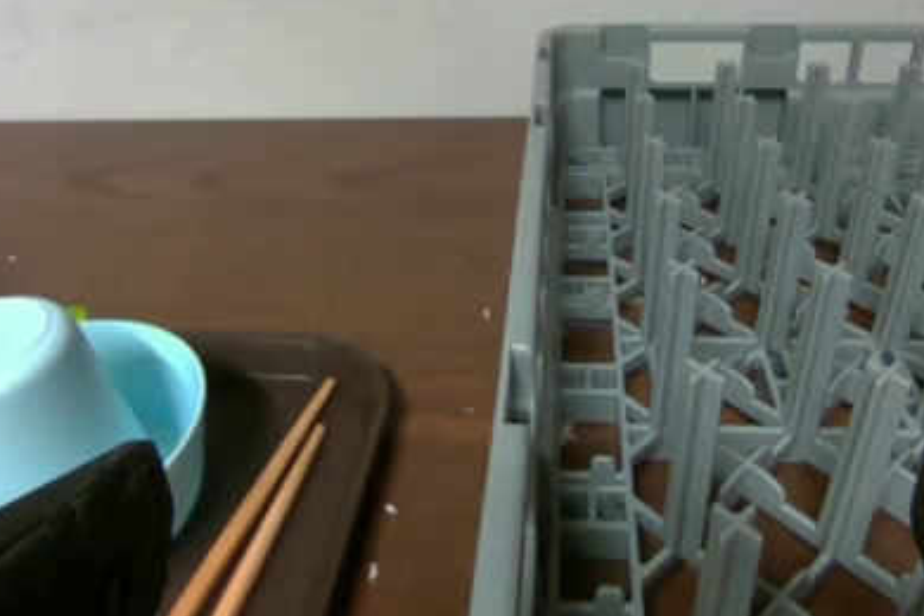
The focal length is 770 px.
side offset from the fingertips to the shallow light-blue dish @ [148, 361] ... Left 15.2 centimetres.
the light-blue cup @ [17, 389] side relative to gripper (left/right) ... Left.
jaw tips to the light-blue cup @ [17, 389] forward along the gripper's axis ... 11.8 centimetres.
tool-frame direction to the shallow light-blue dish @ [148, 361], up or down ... Down.
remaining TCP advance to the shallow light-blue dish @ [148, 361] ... 18.3 centimetres.
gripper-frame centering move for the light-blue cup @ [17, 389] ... Left 15.5 centimetres, down 7.2 centimetres.
